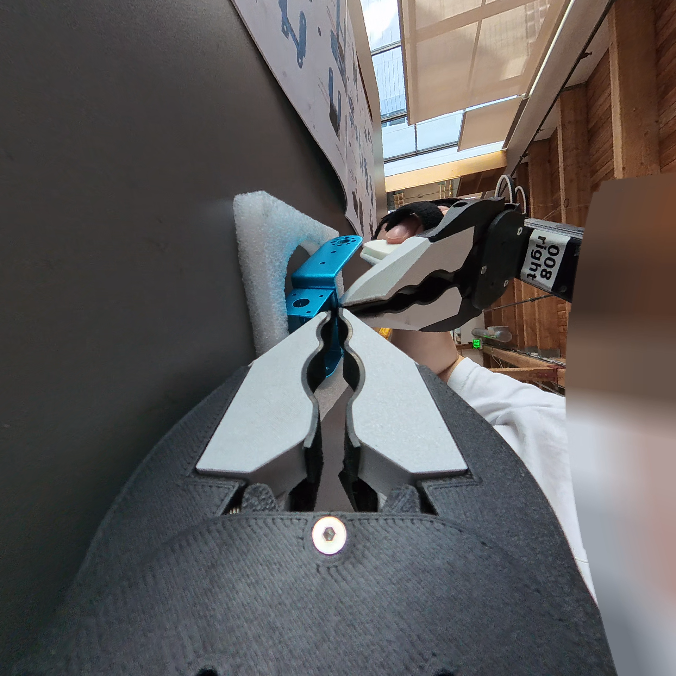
> Compute the depth of pixel (125, 218) in camera coordinates. No need to be exact. Say it as you would aloud.
Seven centimetres.
> Work out how far pixel (249, 162) is from the camera's viewpoint. No need to be exact. Say it as you would aloud.
Thirteen centimetres.
> How far is pixel (448, 224) from me, looking through this camera? No need to be exact. Say it as you would aloud.
Seventeen centimetres.
> Tell me the distance between pixel (205, 42) and pixel (249, 162). No need to be exact. Say it as you would aloud.
Four centimetres.
> How far from the camera would you say pixel (205, 42) is? No need to be exact. Say it as you would aloud.
Eleven centimetres.
> Find the depth of pixel (109, 651). No need to be exact. Say it as you would aloud.
Four centimetres.
> how far away is pixel (362, 233) from pixel (107, 320)
No need to be exact. Say it as you would aloud.
Thirty-four centimetres.
